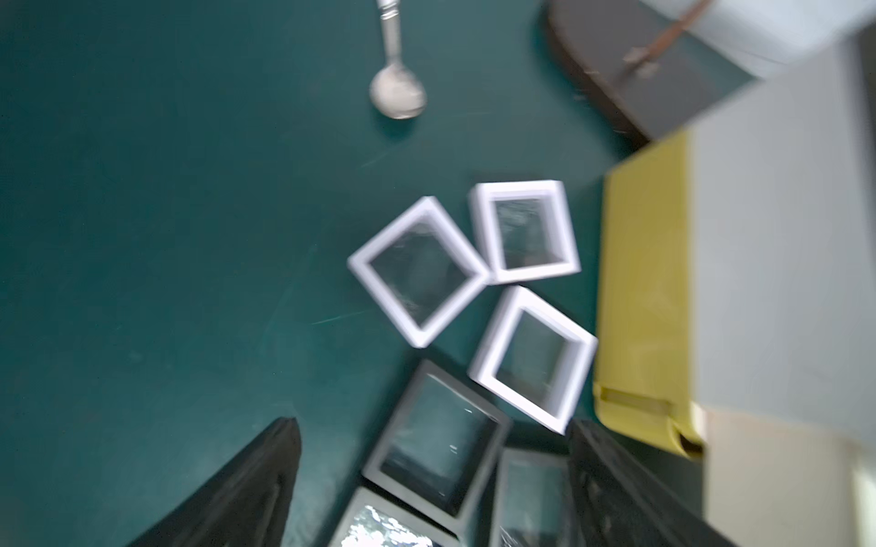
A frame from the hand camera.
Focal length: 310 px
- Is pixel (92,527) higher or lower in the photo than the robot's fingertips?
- lower
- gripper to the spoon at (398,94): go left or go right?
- left
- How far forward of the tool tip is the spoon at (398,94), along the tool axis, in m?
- about 0.191 meters
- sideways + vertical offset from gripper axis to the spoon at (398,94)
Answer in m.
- 0.026 meters to the left, 0.092 meters up
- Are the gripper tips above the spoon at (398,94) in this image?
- no
